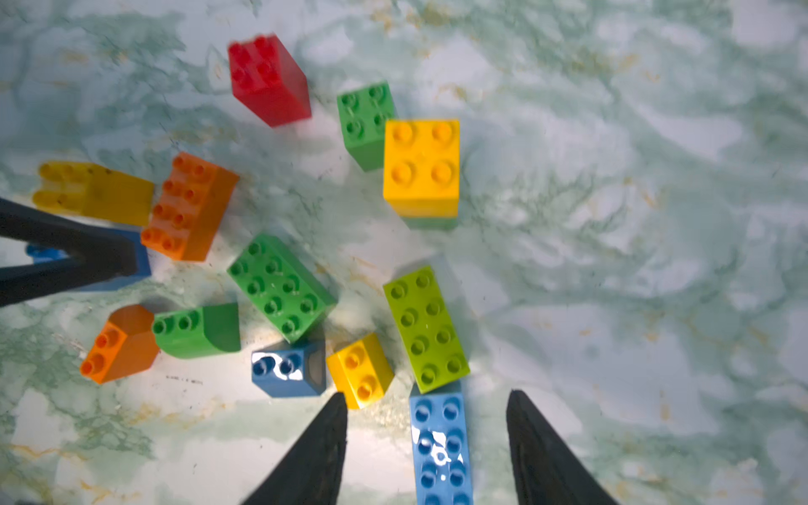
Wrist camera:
Input: Determine whether the orange brick at (189, 209) is positioned to the right of the gripper in the frame.
Output: nope
Input: Determine whether the blue oblong lego brick at (442, 461) is positioned to the right of the gripper in the frame.
Output: yep
Input: How much space is there between your fingertips and the yellow brick at (422, 144)? No need to be exact.
Output: 9 cm
